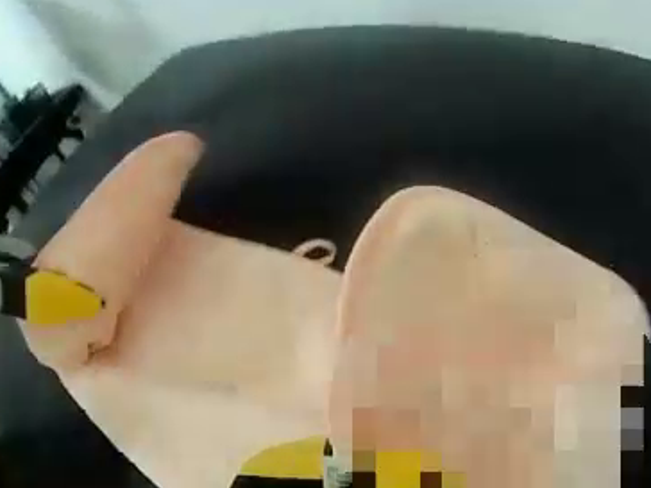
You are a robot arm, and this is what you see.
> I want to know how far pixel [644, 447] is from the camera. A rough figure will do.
10 centimetres
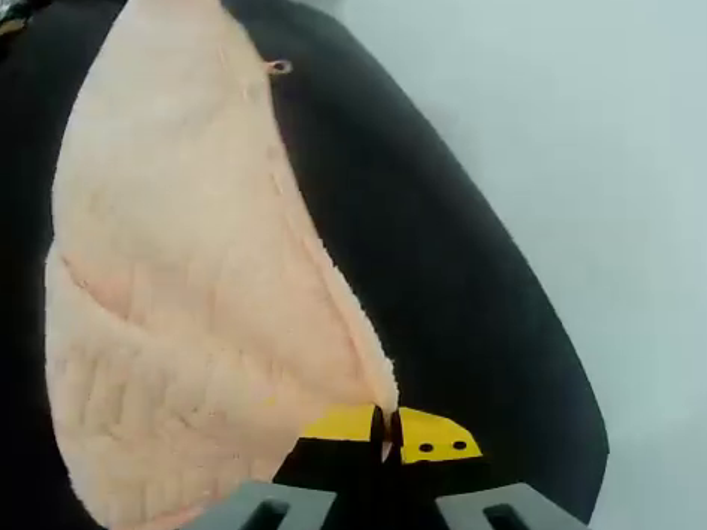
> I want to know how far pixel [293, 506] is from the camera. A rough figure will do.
5 centimetres
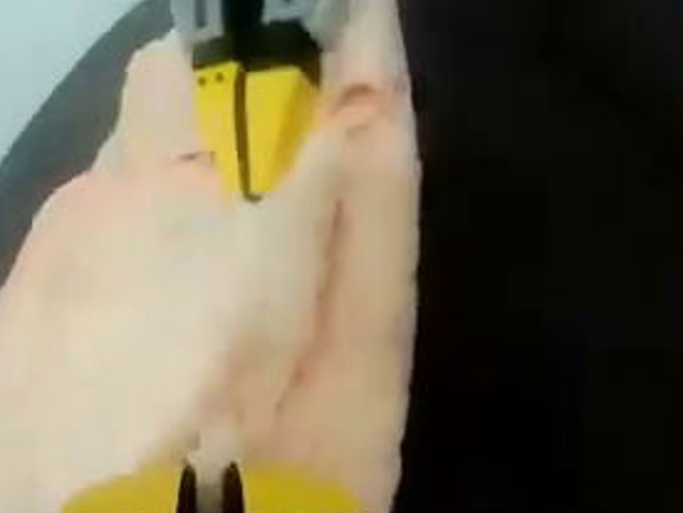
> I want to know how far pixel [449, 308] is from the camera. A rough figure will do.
14 centimetres
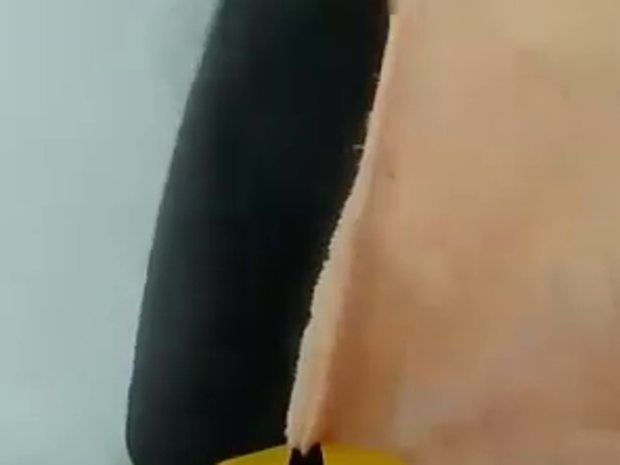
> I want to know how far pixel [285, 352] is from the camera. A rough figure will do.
26 centimetres
